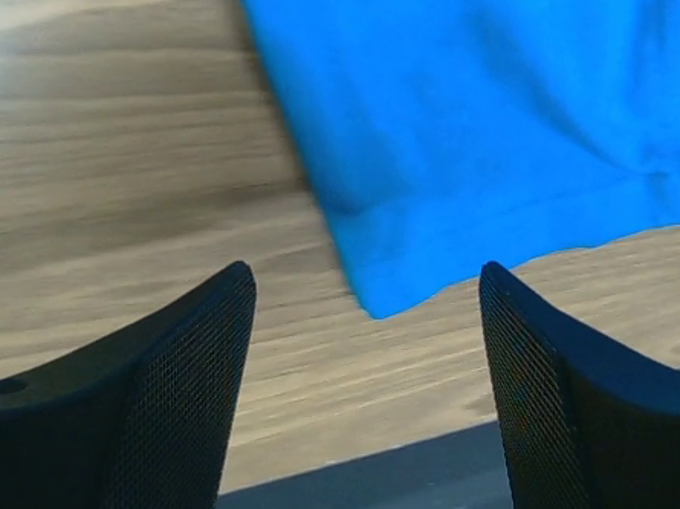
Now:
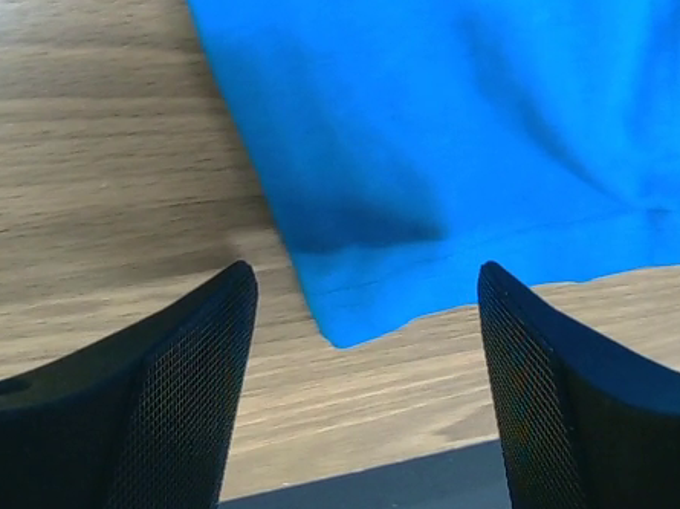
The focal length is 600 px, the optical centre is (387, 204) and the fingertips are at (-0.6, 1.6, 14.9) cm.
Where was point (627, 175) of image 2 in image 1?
[627, 145]
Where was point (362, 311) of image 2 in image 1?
[396, 281]
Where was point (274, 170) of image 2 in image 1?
[316, 153]
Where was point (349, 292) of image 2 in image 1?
[384, 264]
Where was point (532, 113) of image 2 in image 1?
[539, 92]
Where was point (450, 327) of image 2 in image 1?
[475, 300]
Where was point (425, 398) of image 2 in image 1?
[456, 371]
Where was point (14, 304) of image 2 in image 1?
[93, 287]
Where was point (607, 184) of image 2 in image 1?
[610, 154]
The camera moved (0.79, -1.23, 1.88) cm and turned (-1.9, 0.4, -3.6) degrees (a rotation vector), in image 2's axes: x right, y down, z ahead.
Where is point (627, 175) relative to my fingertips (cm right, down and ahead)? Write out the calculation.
Same point in image 1: (627, 145)
Lens distortion: small
With the camera's turn undone = (627, 145) rotated by (1.9, -0.4, 3.6) degrees = (627, 140)
Shift in y = 140 − 175 = -35 px
Pixels from centre = 140 − 204 = -64 px
Depth = (focal length × move down − pixels from centre × move ahead) ÷ shift = (600 × (-1.23) − (-64) × 1.88) ÷ (-35) = (-738 − (-120.32)) ÷ (-35) = -617.68 ÷ (-35) = 17.6 cm
Right of the camera = (x − centre x) × depth ÷ focal length = (627 − 387) × 17.6 ÷ 600 = 7.0 cm
Down from the camera = (y − centre y) × depth ÷ focal length = (175 − 204) × 17.6 ÷ 600 = -0.9 cm
Offset = (right, down, depth) − fingertips = (7.0, -0.9, 17.6) − (-0.6, 1.6, 14.9) = (7.6, -2.5, 2.7) cm
Would the fingertips close on that exact spot? no
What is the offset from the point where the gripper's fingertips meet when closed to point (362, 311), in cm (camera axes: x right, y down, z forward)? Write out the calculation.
Same point in image 1: (396, 281)
Lens distortion: small
With the camera's turn undone = (396, 281) rotated by (1.9, -0.4, 3.6) degrees = (388, 261)
Shift in y = 261 − 311 = -50 px
Pixels from centre = 261 − 204 = 57 px
Depth = (focal length × move down − pixels from centre × move ahead) ÷ shift = (600 × (-1.23) − 57 × 1.88) ÷ (-50) = (-738 − 107.16) ÷ (-50) = -845.16 ÷ (-50) = 16.9 cm
Right of the camera = (x − centre x) × depth ÷ focal length = (362 − 387) × 16.9 ÷ 600 = -0.7 cm
Down from the camera = (y − centre y) × depth ÷ focal length = (311 − 204) × 16.9 ÷ 600 = 3.0 cm
Offset = (right, down, depth) − fingertips = (-0.7, 3.0, 16.9) − (-0.6, 1.6, 14.9) = (-0.1, 1.4, 2.0) cm
Would the fingertips close on that exact spot? no
